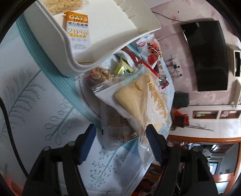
Query: depth of the bag at (135,102)
Report lengths in centimetres. Roughly is fine. Don't use digits.
Result: Twelve centimetres.
Query: From where the camera stands, is the spot at pixel (180,79) or the tray at (105,37) closer?
Result: The tray at (105,37).
Query: Work out how far the bag at (135,102) is from the spot at pixel (192,114). Report lengths in centimetres. Roughly is fine. Don't use digits.
Result: Two hundred six centimetres.
Query: Depth check: which is nearer the camera, the spot at pixel (192,114) or the spot at pixel (152,46)?
Result: The spot at pixel (152,46).
Query: Please estimate how far the tray at (105,37) lies from the spot at pixel (162,50). Report lengths in centimetres. Roughly is fine. Don't use digits.
Result: One hundred twenty-nine centimetres.
Query: Estimate the camera's range to the spot at pixel (180,91). Report lengths in centimetres. Roughly is fine. Don't use digits.
Result: One hundred forty-four centimetres.
